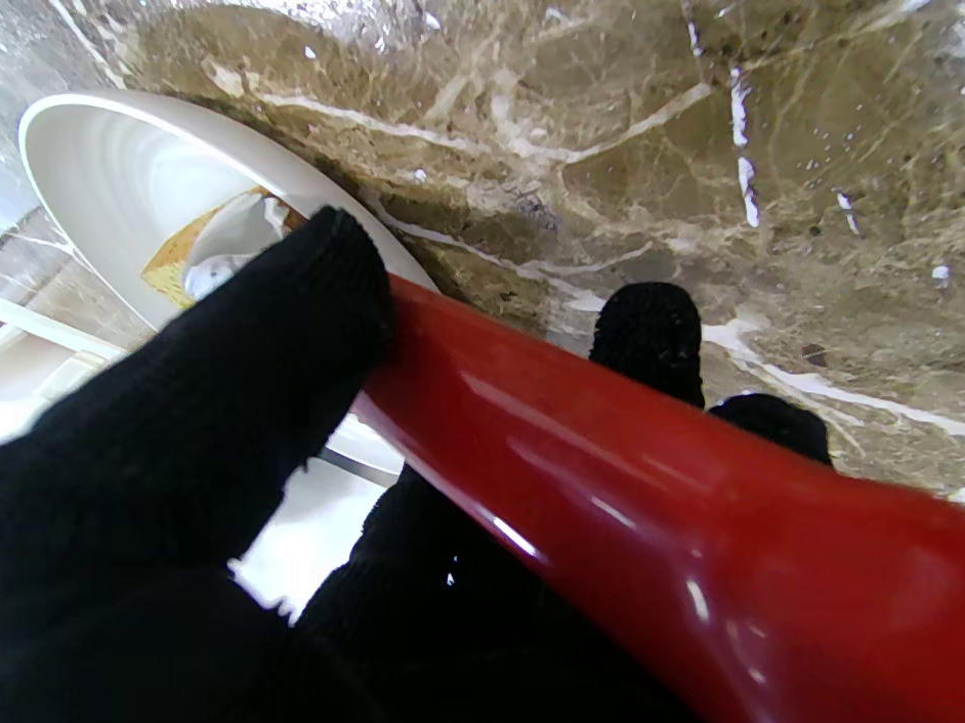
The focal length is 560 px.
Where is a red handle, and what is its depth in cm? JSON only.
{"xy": [833, 605], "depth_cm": 6.3}
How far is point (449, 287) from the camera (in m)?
0.24
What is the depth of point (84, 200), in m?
0.27
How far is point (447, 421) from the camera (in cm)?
9.6
